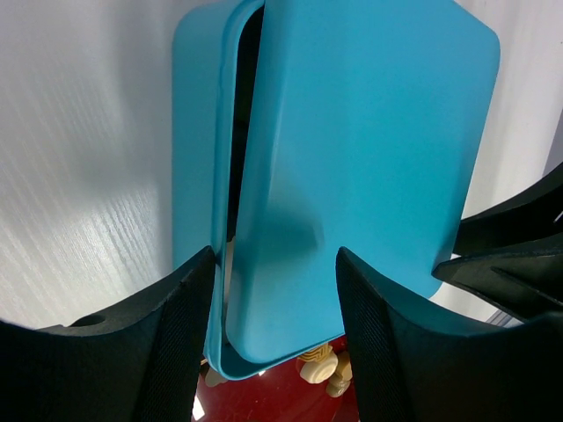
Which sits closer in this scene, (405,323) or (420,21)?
(405,323)

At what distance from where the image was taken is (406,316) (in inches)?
2.99

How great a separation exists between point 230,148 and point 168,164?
0.214ft

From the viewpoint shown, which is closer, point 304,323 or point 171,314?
point 171,314

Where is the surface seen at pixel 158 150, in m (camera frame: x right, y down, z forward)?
(-0.063, -0.031, 0.174)

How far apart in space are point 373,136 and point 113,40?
12.2 centimetres

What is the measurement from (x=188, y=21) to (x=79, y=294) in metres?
0.144

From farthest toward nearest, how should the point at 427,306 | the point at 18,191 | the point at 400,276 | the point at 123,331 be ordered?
1. the point at 400,276
2. the point at 18,191
3. the point at 427,306
4. the point at 123,331

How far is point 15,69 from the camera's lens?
131 mm

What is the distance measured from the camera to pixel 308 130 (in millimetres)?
139

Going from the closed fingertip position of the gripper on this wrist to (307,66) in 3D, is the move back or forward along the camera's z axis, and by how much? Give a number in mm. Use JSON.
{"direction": "back", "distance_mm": 21}

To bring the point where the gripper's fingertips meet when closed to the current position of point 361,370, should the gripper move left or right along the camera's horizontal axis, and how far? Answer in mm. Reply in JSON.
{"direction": "right", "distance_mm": 27}

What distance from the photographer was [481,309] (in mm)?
572

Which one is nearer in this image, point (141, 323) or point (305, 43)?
point (141, 323)

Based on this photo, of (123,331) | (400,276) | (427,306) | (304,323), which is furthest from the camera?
(400,276)

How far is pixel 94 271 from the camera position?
177mm

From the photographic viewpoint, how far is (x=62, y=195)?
15.6cm

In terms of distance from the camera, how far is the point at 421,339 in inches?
2.41

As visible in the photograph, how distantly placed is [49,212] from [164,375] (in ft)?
0.374

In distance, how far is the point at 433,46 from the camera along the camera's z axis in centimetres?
16.5

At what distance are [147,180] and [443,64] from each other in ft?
0.534

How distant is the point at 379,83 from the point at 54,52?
0.135m

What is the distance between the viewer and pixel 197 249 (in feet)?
0.537

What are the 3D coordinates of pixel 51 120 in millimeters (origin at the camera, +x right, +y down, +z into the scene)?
(-97, -39, 144)

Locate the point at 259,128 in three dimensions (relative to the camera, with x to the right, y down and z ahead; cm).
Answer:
(-0.8, -3.2, 13.0)

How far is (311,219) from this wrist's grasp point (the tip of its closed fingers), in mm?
24

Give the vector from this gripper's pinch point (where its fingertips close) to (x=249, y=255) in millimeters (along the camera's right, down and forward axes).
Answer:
(-11, 0, -4)
